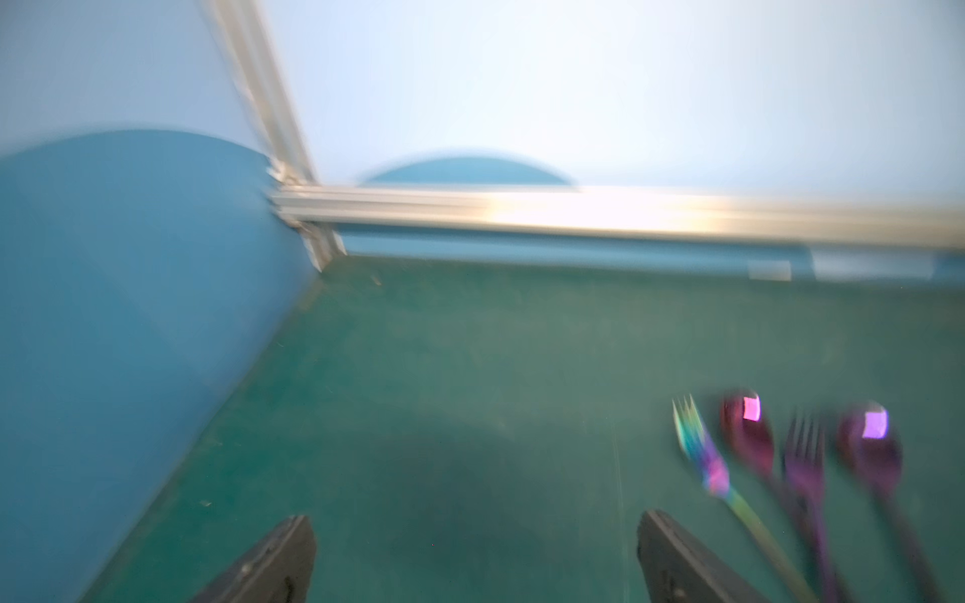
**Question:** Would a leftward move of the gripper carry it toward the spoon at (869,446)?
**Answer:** no

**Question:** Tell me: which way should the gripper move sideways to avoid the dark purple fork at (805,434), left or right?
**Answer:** left

